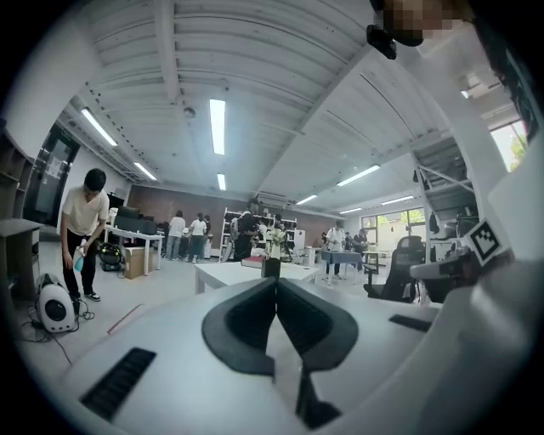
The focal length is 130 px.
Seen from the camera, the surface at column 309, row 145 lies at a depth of 241 centimetres.
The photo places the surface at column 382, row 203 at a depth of 436 centimetres.
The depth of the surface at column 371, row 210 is 488 centimetres.
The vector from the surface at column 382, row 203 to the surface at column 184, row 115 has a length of 671 centimetres.
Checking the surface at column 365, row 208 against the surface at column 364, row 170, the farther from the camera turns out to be the surface at column 365, row 208.
